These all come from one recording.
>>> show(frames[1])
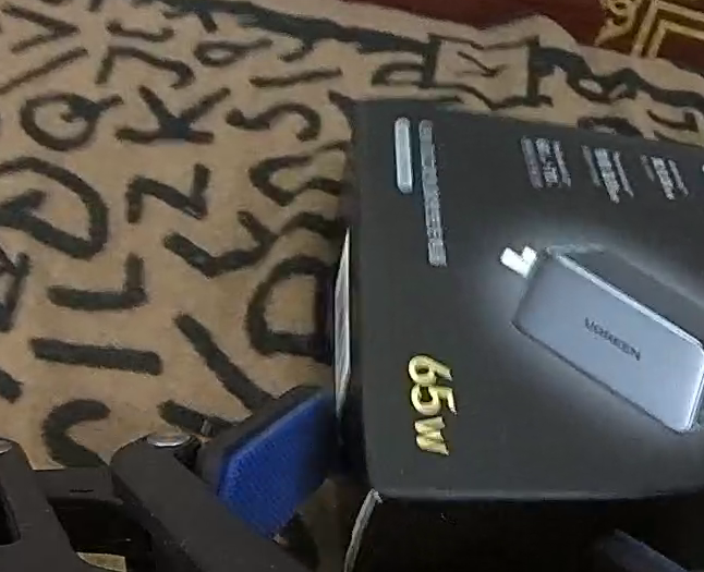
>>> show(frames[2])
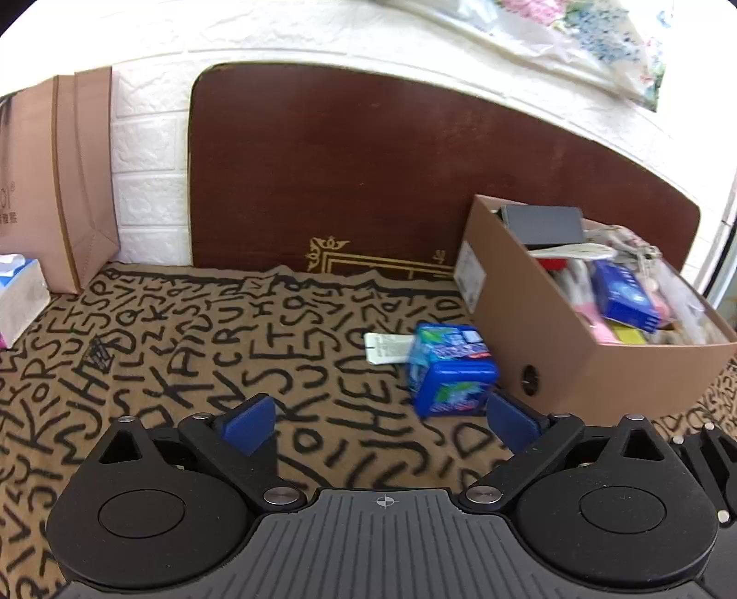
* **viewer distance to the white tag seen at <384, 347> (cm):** 31.2
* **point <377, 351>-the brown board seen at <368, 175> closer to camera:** point <377, 351>
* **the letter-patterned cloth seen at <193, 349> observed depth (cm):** 26.7
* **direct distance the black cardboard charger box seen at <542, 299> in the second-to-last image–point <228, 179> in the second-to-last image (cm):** 11.5
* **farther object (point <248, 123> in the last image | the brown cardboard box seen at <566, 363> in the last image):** point <248, 123> in the last image
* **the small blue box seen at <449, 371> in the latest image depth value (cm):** 23.6
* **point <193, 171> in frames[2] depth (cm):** 33.6
